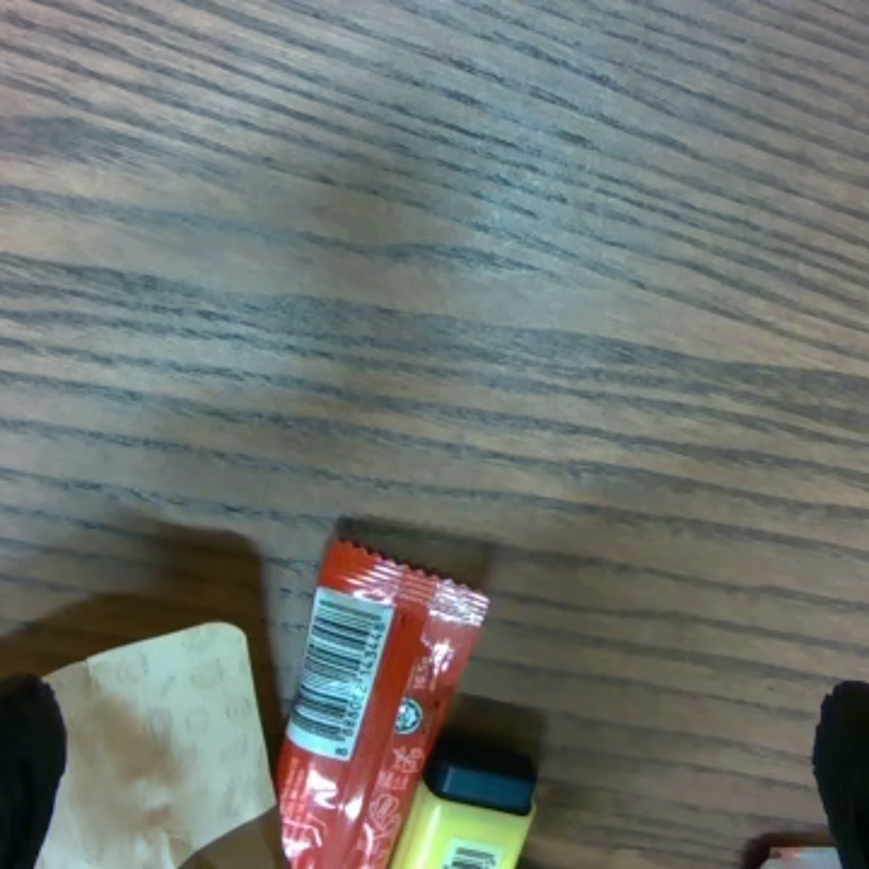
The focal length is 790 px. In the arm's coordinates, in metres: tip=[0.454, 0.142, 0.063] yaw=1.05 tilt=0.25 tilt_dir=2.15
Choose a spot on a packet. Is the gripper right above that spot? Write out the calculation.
Packet: at (394, 616)
Going straight down, the gripper lands at: (407, 537)
Gap right in the picture ≈ -0.003 m
Gap up in the picture ≈ -0.013 m
Picture right, in the arm's axes = (cos(yaw), sin(yaw)) = (cos(1.05), sin(1.05)) = (0.498, 0.867)
Picture up, in the arm's axes = (-sin(yaw), cos(yaw)) = (-0.867, 0.498)
Move = gap right * picture right + gap up * picture up = -0.003 * (0.498, 0.867) + (-0.013) * (-0.867, 0.498) = (0.010, -0.009) m
Goal = tip + move = (0.454, 0.142) + (0.010, -0.009) = (0.464, 0.133) m
Length of the move = sqrt(0.010^2 + (-0.009)^2) = 0.013 m
Lined up (within 0.02 m)? 0.013 < 0.02, so yes
